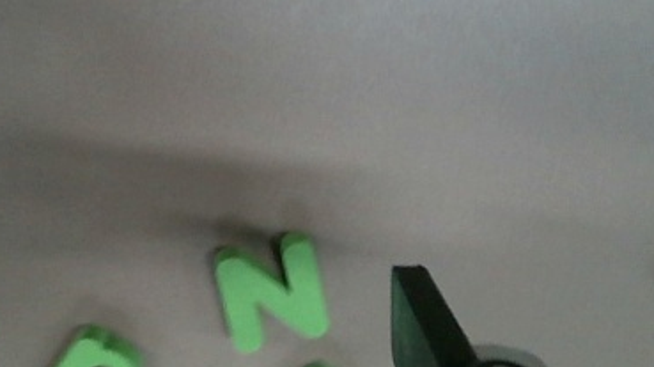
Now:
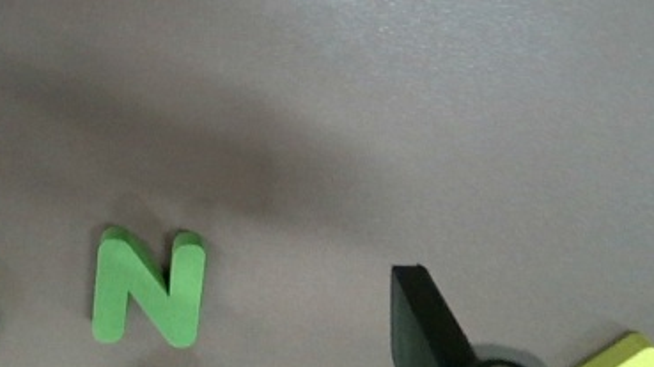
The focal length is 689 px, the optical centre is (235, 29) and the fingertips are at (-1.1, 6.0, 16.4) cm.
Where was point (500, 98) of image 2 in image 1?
[533, 23]
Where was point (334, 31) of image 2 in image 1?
[359, 13]
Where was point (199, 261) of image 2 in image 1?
[308, 255]
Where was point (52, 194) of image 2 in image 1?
[160, 236]
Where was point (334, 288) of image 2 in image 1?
[437, 244]
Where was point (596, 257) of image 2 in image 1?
out of view
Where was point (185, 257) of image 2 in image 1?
[294, 256]
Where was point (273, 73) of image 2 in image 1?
[319, 67]
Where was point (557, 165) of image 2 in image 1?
[609, 66]
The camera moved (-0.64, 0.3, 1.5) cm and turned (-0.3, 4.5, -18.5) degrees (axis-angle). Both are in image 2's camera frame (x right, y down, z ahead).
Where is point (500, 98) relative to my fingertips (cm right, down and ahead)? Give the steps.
Same point in image 1: (533, 23)
Lens distortion: small
Without the rotation = (533, 23) rotated by (0.3, -4.5, 18.5) degrees = (459, 103)
Shift in x = 459 - 500 = -41 px
Pixels from centre = 459 - 235 = 224 px
Depth = (focal length * move right - pixels from centre * move ahead) / shift = (689 * (-0.64) - 224 * 1.5) / (-41) = (-440.96 - 336) / (-41) = -776.96 / (-41) = 19.0 cm
Right of the camera = (x - centre x) * depth / focal length = (500 - 235) * 19.0 / 689 = 7.3 cm
Down from the camera = (y - centre y) * depth / focal length = (98 - 29) * 19.0 / 689 = 1.9 cm
Offset = (right, down, depth) - fingertips = (7.3, 1.9, 19.0) - (-1.1, 6.0, 16.4) = (8.4, -4.1, 2.6) cm
If I closed now, would that point be between the fingertips? no
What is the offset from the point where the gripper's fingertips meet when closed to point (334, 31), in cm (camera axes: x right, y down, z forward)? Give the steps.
Same point in image 1: (359, 13)
Lens distortion: small
Without the rotation = (359, 13) rotated by (0.3, -4.5, 18.5) degrees = (304, 41)
Shift in x = 304 - 334 = -30 px
Pixels from centre = 304 - 235 = 69 px
Depth = (focal length * move right - pixels from centre * move ahead) / shift = (689 * (-0.64) - 69 * 1.5) / (-30) = (-440.96 - 103.5) / (-30) = -544.46 / (-30) = 18.1 cm
Right of the camera = (x - centre x) * depth / focal length = (334 - 235) * 18.1 / 689 = 2.6 cm
Down from the camera = (y - centre y) * depth / focal length = (31 - 29) * 18.1 / 689 = 0.1 cm
Offset = (right, down, depth) - fingertips = (2.6, 0.1, 18.1) - (-1.1, 6.0, 16.4) = (3.7, -5.9, 1.7) cm
If I closed now, would that point be between the fingertips? no
